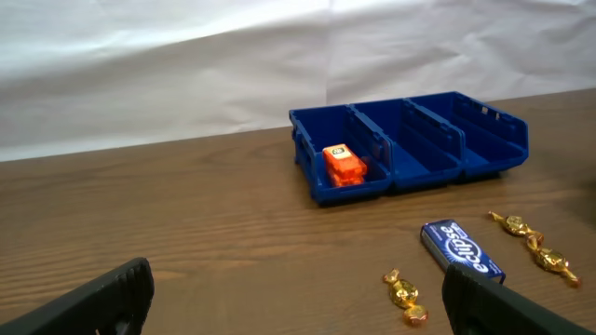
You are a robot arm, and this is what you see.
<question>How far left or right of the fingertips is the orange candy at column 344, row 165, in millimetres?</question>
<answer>Right by 50 mm.</answer>
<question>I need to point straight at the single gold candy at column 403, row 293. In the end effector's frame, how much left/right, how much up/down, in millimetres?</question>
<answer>Right by 92 mm and down by 146 mm.</answer>
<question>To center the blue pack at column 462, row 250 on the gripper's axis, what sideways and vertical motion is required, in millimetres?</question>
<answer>Right by 156 mm and down by 128 mm.</answer>
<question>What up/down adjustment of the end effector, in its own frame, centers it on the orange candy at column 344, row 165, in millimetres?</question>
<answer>Down by 101 mm.</answer>
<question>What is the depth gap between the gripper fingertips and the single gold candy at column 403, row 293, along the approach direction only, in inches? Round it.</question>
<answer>5 in.</answer>
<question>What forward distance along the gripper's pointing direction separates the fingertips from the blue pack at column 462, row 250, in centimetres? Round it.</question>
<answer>16 cm.</answer>
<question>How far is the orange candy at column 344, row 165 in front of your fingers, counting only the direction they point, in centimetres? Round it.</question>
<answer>29 cm.</answer>
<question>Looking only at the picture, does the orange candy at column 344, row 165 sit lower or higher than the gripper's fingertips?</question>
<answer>Higher.</answer>
